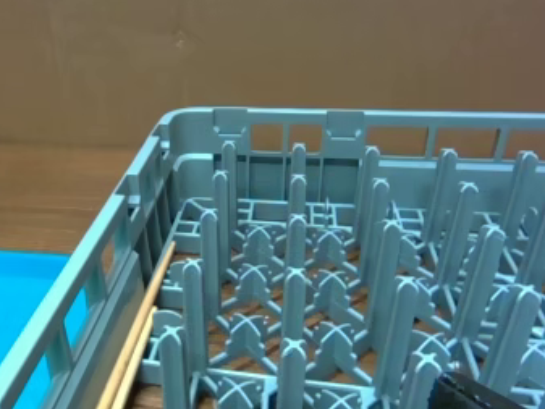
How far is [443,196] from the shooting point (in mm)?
439

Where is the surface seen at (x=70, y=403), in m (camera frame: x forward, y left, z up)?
(0.231, 0.094, -0.093)

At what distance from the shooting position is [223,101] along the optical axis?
1.958 ft

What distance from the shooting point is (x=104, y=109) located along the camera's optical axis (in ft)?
1.996

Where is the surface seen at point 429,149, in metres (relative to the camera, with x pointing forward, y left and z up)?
(0.453, -0.123, 0.044)

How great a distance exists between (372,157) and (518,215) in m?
0.112

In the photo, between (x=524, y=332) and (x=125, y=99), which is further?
(x=125, y=99)

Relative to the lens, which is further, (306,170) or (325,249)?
(306,170)

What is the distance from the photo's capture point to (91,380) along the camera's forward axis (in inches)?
10.09

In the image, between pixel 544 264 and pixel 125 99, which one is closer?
pixel 544 264

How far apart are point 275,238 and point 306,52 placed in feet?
0.778

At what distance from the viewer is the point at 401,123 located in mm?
446

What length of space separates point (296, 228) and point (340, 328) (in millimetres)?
71

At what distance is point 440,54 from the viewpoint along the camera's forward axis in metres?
0.564

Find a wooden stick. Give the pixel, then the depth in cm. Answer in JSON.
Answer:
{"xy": [131, 354], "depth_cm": 30.4}

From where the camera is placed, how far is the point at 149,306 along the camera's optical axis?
34.4 cm

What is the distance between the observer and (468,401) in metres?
0.089

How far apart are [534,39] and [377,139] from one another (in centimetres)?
19.6
